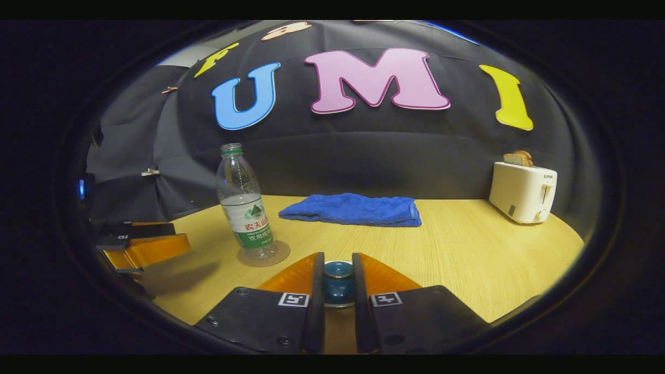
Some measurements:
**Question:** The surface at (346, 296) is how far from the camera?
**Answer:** 3.6 inches

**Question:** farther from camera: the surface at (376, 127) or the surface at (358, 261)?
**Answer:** the surface at (376, 127)

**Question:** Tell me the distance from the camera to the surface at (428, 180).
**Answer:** 16.3 inches

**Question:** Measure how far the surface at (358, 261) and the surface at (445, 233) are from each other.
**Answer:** 9.3 inches

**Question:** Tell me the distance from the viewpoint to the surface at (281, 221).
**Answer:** 15.1 inches

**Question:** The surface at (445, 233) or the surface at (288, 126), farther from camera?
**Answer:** the surface at (288, 126)

